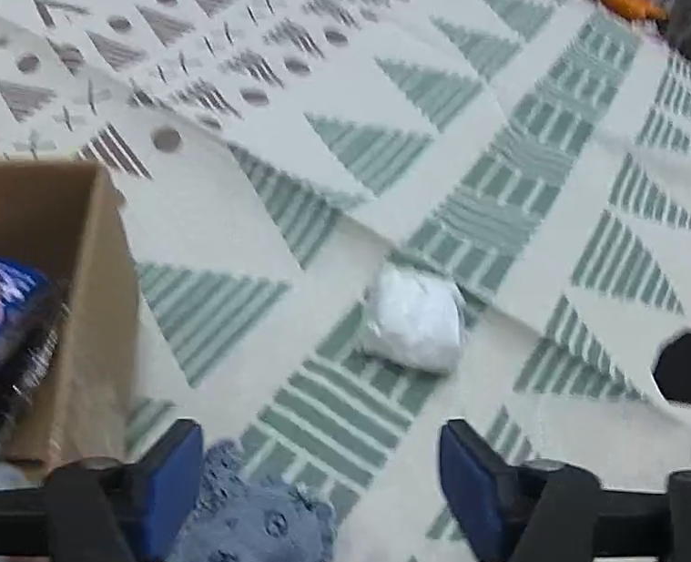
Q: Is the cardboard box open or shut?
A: Open
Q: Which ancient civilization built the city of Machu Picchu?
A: The Inca built Machu Picchu in the 15th century.
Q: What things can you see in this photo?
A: Patterned cloth, cardboard box, small white bundle, blue fabric, gripper fingers
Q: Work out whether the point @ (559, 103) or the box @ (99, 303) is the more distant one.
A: The point @ (559, 103).
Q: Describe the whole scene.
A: A light cloth printed with green and brownish triangles, stripes and dots covers the surface. A small white bundle sits near the middle, with part of a cardboard box on the left and a piece of blue fabric at the bottom. Two dark gripper fingers with blue parts reach in from the bottom edge.
